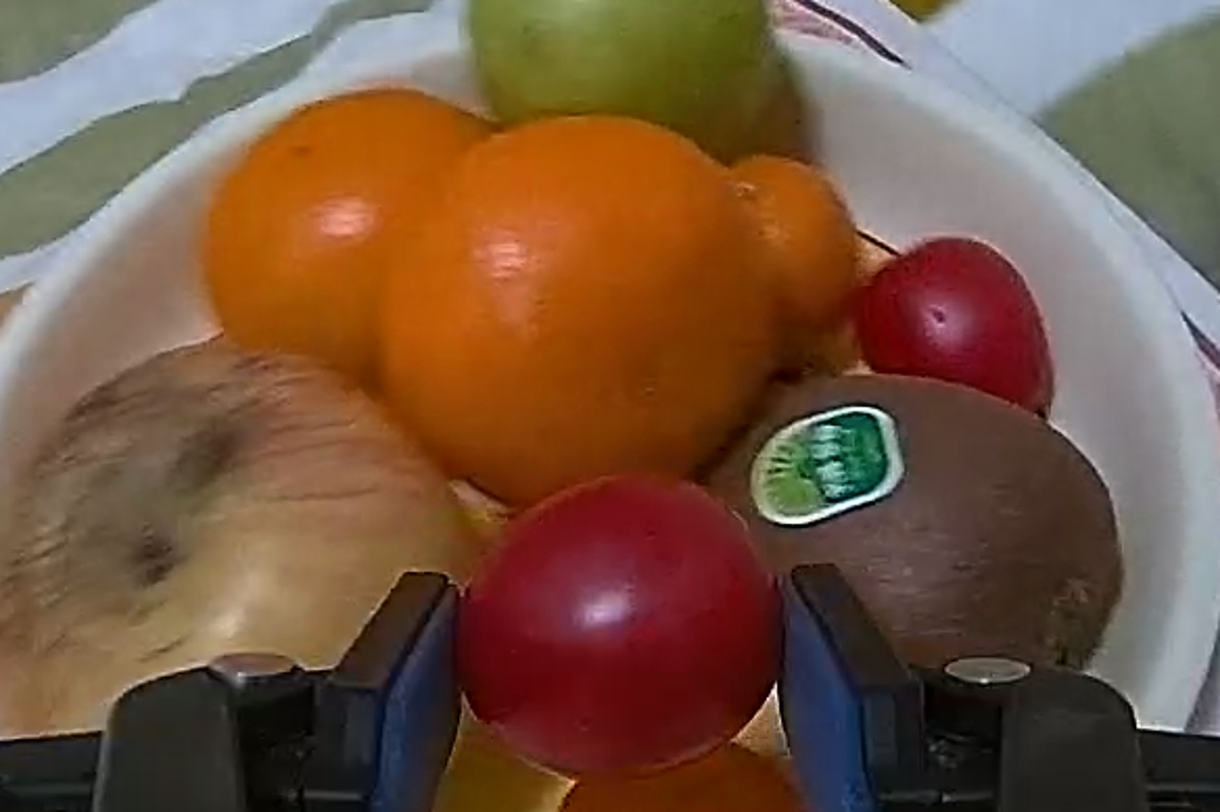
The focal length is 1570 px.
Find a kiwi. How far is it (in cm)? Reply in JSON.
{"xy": [941, 512], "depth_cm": 20.7}
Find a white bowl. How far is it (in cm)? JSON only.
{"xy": [1139, 324], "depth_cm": 24.2}
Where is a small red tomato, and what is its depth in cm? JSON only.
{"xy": [619, 625], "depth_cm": 14.1}
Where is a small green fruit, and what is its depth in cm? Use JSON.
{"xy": [625, 13], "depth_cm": 25.0}
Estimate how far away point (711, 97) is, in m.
0.258
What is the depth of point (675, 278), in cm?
21.5
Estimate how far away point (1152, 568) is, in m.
0.217
